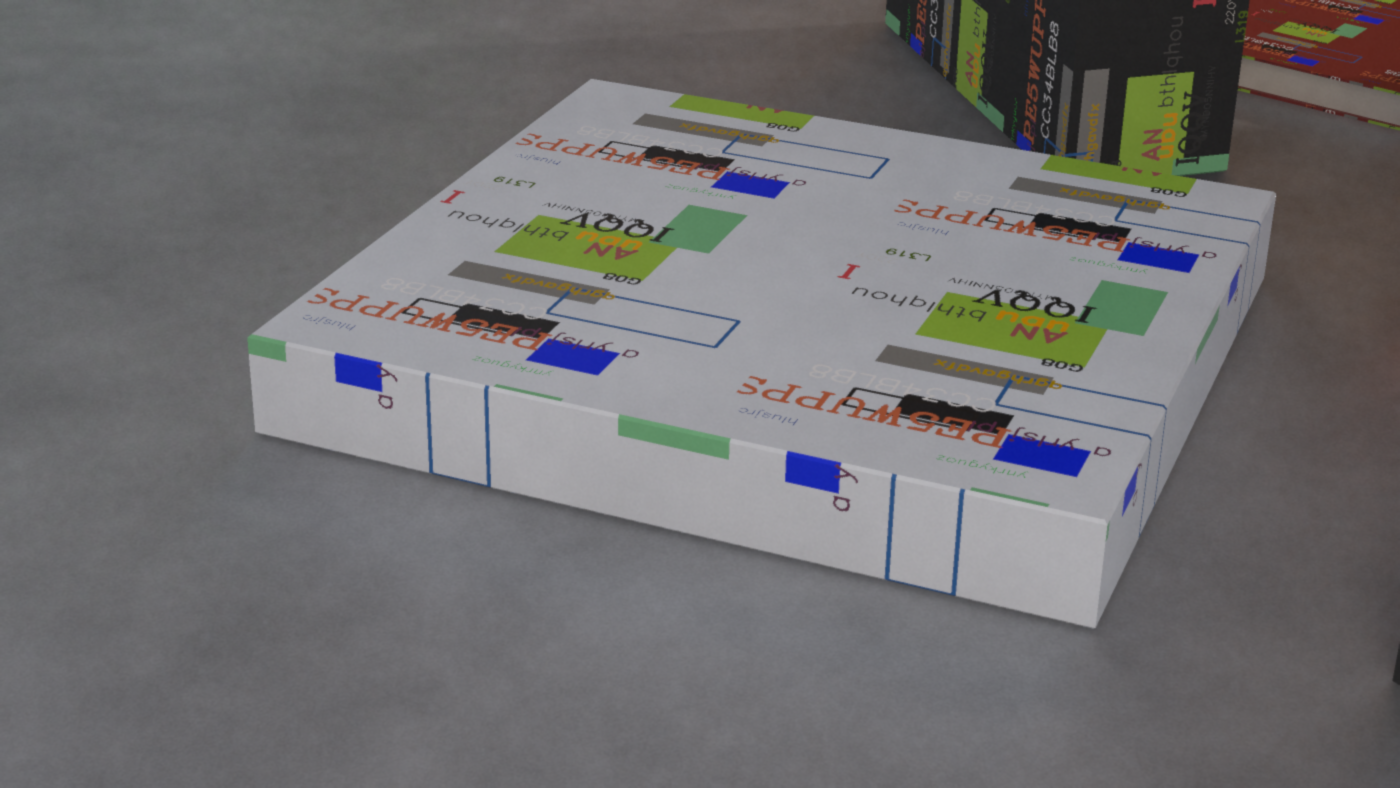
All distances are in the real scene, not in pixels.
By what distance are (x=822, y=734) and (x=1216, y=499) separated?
0.463 feet

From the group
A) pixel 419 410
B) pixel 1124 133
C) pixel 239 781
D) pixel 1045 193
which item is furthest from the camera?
pixel 1124 133

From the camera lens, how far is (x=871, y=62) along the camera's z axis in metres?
0.840

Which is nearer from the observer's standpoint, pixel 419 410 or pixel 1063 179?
pixel 419 410

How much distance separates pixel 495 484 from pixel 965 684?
133 mm

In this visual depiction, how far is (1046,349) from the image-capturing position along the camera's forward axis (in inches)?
22.72

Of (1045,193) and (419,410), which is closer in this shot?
(419,410)

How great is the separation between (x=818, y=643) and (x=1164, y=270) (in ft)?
0.558

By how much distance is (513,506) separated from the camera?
56.1 cm

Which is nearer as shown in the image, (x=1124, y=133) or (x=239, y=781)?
(x=239, y=781)

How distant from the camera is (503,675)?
0.499 meters

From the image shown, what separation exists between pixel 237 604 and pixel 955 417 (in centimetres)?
17.1

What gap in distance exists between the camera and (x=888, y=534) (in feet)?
1.732

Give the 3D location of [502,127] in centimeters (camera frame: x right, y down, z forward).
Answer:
(-6.6, -8.9, 77.8)

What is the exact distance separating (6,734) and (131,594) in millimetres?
55

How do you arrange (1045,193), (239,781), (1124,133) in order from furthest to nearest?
(1124,133) > (1045,193) > (239,781)

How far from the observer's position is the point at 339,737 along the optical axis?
1.570ft

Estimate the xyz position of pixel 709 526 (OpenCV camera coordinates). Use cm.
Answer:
(0.2, 3.1, 54.7)

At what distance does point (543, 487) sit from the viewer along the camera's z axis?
0.561 m

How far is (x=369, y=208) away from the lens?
71.7cm

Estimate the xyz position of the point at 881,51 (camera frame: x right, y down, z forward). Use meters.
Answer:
(0.066, -0.125, 0.850)

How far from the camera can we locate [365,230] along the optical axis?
702mm

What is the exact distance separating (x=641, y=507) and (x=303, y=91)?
311mm
